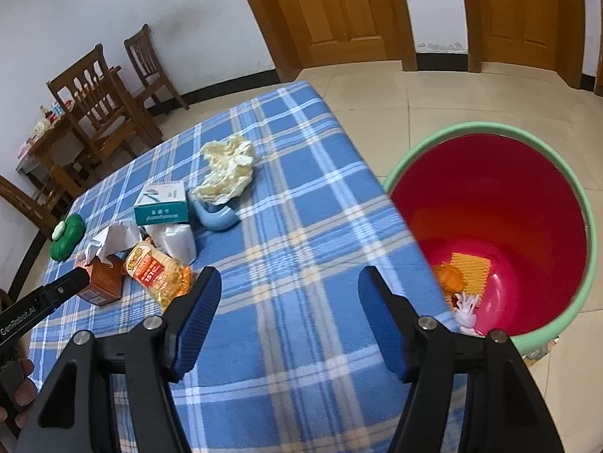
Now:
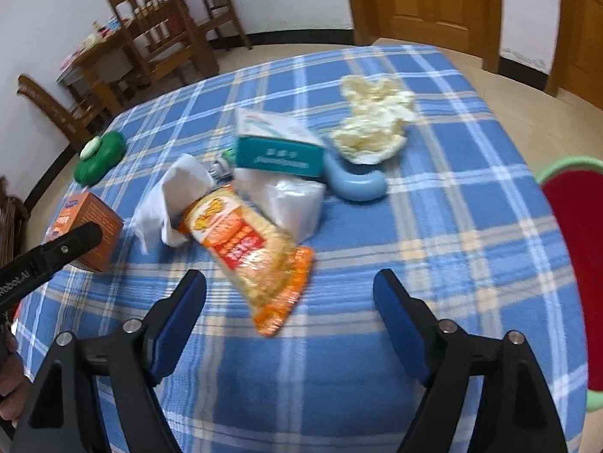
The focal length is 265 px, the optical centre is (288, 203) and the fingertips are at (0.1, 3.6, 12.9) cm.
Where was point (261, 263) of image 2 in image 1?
[162, 280]
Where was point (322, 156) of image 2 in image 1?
[193, 205]
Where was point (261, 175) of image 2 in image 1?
[156, 227]
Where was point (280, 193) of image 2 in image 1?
[166, 235]
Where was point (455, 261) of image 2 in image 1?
[284, 253]
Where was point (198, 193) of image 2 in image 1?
[127, 247]
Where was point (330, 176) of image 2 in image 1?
[200, 218]
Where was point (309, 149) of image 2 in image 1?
[176, 205]
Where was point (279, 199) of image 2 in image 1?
[166, 239]
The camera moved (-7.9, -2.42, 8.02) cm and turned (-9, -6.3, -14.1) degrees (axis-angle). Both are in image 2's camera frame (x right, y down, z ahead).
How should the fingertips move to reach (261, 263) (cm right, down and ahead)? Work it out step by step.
Match in image 1: (162, 280)
Lens distortion: too large to triangulate
Depth by eye ≈ 13.6 cm
Right of the camera = (x − centre x) × depth / focal length = (261 − 288) × 13.6 / 265 = -1.4 cm
Down from the camera = (y − centre y) × depth / focal length = (263 − 203) × 13.6 / 265 = 3.1 cm
Offset = (right, down, depth) − fingertips = (-1.4, 3.1, 13.6) − (0.1, 3.6, 12.9) = (-1.5, -0.5, 0.7) cm
Between the fingers? maybe
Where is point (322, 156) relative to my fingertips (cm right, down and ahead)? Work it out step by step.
Match in image 1: (193, 205)
Lens distortion: too large to triangulate
Depth by eye ≈ 14.6 cm
Right of the camera = (x − centre x) × depth / focal length = (322 − 288) × 14.6 / 265 = 1.9 cm
Down from the camera = (y − centre y) × depth / focal length = (156 − 203) × 14.6 / 265 = -2.6 cm
Offset = (right, down, depth) − fingertips = (1.9, -2.6, 14.6) − (0.1, 3.6, 12.9) = (1.8, -6.2, 1.7) cm
Between the fingers? no
